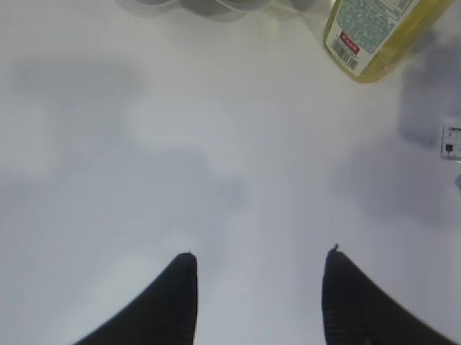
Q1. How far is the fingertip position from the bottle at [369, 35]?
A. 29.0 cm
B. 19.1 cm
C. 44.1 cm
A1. B.

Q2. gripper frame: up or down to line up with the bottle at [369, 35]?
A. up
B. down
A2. A.

